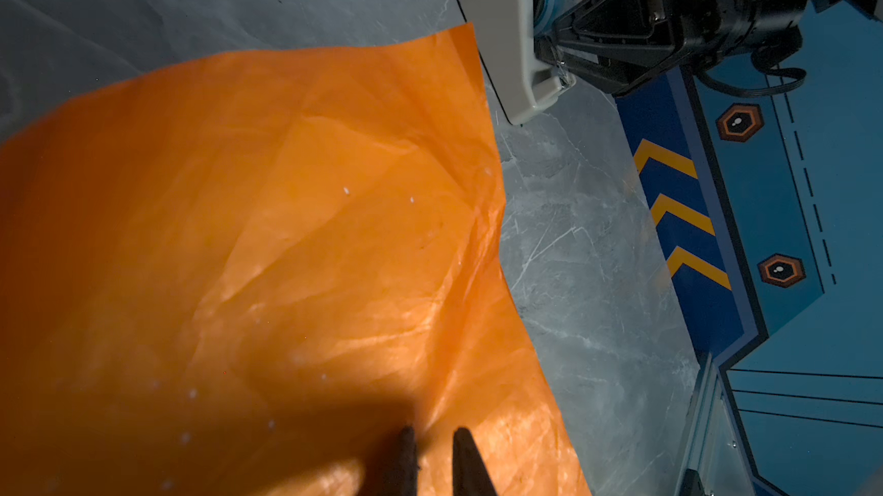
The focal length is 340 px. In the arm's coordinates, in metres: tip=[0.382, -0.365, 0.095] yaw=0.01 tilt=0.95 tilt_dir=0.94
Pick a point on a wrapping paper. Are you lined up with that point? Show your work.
Wrapping paper: pixel (306, 293)
Going straight down, the gripper lands at: (434, 445)
Gap right in the picture ≈ -0.040 m
Gap up in the picture ≈ 0.037 m
Picture right, in the arm's axes = (cos(yaw), sin(yaw)) = (cos(0.01), sin(0.01)) = (1.000, 0.010)
Picture up, in the arm's axes = (-sin(yaw), cos(yaw)) = (-0.010, 1.000)
Move = gap right * picture right + gap up * picture up = -0.040 * (1.000, 0.010) + 0.037 * (-0.010, 1.000) = (-0.040, 0.037) m
Target = tip + move = (0.382, -0.365) + (-0.040, 0.037) = (0.342, -0.328) m
Distance to move = sqrt((-0.040)^2 + 0.037^2) = 0.054 m
Lined up (within 0.02 m)? 0.054 >= 0.02, so no
